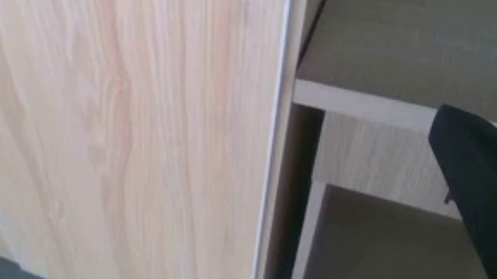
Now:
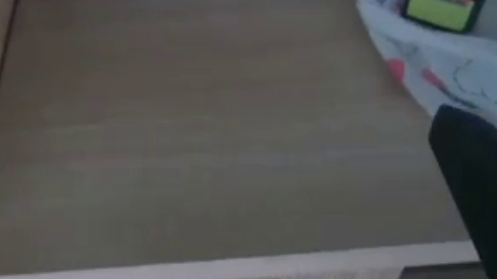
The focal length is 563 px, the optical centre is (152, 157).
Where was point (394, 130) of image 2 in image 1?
out of view
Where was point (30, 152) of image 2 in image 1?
[363, 14]
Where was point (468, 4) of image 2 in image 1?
out of view
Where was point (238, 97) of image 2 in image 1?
out of view
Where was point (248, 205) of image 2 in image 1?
out of view
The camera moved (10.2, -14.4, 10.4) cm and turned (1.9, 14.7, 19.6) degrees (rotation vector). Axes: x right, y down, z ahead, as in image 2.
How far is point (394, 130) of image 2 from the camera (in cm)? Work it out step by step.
Match in image 1: out of view, so can't triangulate
Estimated depth ≈ 41.7 cm
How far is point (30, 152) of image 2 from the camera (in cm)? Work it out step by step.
Match in image 1: (363, 14)
Lens distortion: small
Corrected for the turn = (363, 14) rotated by (-1.9, -14.7, -19.6) degrees = (159, 5)
Shift in y = 5 - 152 = -147 px
Pixels from centre = 5 - 157 = -152 px
Depth = (focal length × move down - pixels from centre × move ahead) / shift = (563 × (-14.4) - (-152) × 10.4) / (-147) = (-8107.2 - (-1580.8)) / (-147) = -6526.4 / (-147) = 44.4 cm
